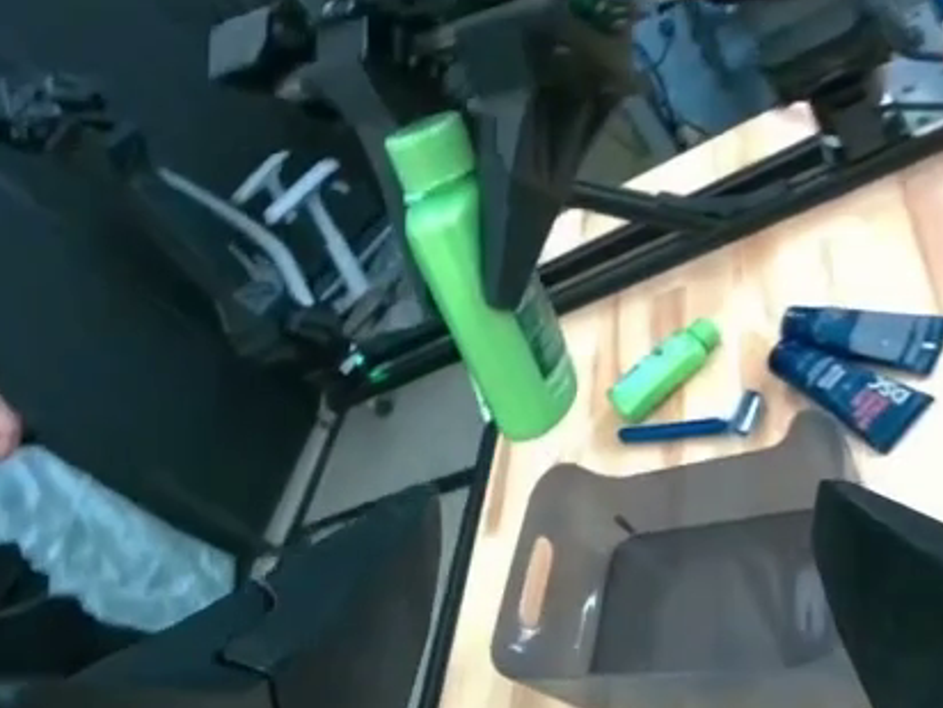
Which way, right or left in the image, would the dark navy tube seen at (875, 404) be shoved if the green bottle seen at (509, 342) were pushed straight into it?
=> right
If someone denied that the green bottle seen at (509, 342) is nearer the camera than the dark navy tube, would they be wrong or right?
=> wrong
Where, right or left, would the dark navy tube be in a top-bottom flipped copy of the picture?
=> right
